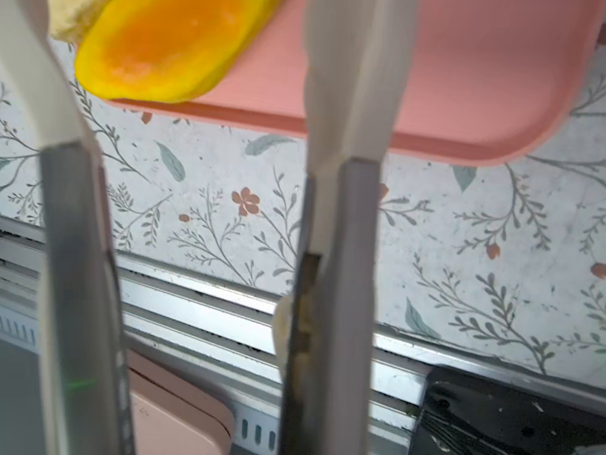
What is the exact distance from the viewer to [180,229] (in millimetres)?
278

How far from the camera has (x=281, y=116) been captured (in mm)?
231

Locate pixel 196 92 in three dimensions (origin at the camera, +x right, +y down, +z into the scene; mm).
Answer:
(-58, -68, 208)

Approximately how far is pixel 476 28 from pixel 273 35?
0.096 meters

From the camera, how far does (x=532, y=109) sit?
20.6 cm

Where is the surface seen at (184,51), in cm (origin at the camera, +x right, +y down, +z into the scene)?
(-6.0, -8.4, 19.2)

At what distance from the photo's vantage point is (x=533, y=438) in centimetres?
25.7

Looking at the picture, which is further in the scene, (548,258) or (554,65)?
(548,258)

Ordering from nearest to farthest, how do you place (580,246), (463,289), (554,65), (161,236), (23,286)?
(554,65)
(580,246)
(463,289)
(161,236)
(23,286)

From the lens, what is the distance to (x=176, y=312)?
303 millimetres

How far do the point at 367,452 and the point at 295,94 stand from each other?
19.0 cm

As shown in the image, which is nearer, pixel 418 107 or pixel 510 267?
pixel 418 107

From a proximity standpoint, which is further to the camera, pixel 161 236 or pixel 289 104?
pixel 161 236

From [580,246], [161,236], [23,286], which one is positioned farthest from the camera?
[23,286]

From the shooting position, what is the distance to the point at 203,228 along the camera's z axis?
0.273 metres

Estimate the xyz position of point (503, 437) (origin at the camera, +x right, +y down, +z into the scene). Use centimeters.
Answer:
(10.4, 10.5, 26.2)

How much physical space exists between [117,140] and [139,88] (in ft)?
0.255

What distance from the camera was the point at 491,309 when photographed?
24.8cm

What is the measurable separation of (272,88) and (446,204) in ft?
0.357

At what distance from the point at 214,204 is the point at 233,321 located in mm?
82

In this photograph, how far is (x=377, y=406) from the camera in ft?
0.942

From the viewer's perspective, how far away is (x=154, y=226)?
28.2cm

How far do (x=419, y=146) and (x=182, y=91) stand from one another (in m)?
0.124
